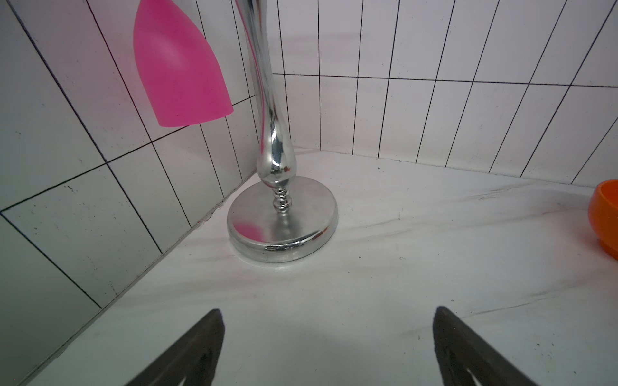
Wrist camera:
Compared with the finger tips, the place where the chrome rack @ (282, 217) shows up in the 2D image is higher.
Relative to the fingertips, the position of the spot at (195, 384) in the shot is lower.
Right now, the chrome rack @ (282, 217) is 7.8 inches from the gripper tips.
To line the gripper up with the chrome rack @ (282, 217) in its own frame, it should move 1.8 inches left and 2.7 inches down.
